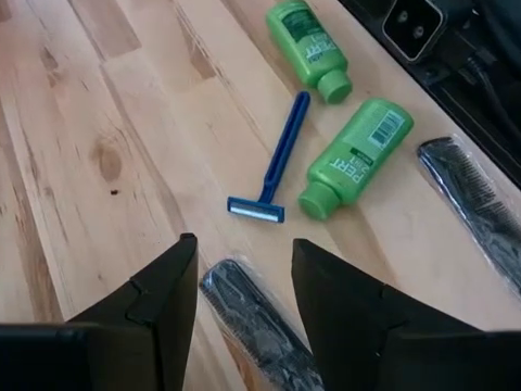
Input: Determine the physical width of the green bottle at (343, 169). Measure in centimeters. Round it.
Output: 3
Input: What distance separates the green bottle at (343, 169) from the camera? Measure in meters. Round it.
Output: 0.24
